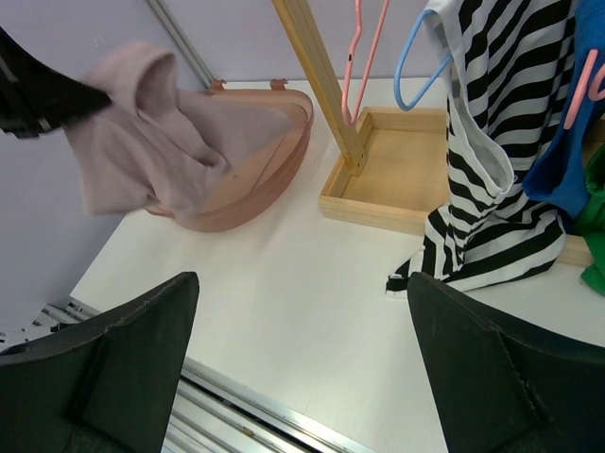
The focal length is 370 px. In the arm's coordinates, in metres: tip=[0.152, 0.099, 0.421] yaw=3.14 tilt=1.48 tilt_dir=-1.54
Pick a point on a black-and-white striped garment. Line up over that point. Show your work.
Black-and-white striped garment: pixel (490, 236)
Going straight down, the gripper lands at: (420, 418)
Offset right in the picture ≈ 0.136 m
Offset up in the picture ≈ 0.210 m
Picture right, in the arm's axes = (cos(yaw), sin(yaw)) = (cos(3.14), sin(3.14)) = (-1.000, 0.002)
Picture up, in the arm's axes = (-sin(yaw), cos(yaw)) = (-0.002, -1.000)
Move = offset right · picture right + offset up · picture up = 0.136 · (-1.000, 0.002) + 0.210 · (-0.002, -1.000) = (-0.136, -0.210) m
Target = tip + move = (0.152, 0.099) + (-0.136, -0.210) = (0.016, -0.111) m
Distance to move = √((-0.136)² + (-0.210)²) = 0.250 m
Lined up before the move (within 0.02 m)? 0.250 ≥ 0.02, so no
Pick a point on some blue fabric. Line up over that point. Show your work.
Blue fabric: pixel (553, 181)
Going straight down, the gripper lands at: (420, 418)
Offset right in the picture ≈ 0.184 m
Offset up in the picture ≈ 0.180 m
Picture right, in the arm's axes = (cos(yaw), sin(yaw)) = (cos(3.14), sin(3.14)) = (-1.000, 0.002)
Picture up, in the arm's axes = (-sin(yaw), cos(yaw)) = (-0.002, -1.000)
Move = offset right · picture right + offset up · picture up = 0.184 · (-1.000, 0.002) + 0.180 · (-0.002, -1.000) = (-0.184, -0.180) m
Target = tip + move = (0.152, 0.099) + (-0.184, -0.180) = (-0.032, -0.081) m
Distance to move = √((-0.184)² + (-0.180)²) = 0.257 m
Lined up before the move (within 0.02 m)? 0.257 ≥ 0.02, so no
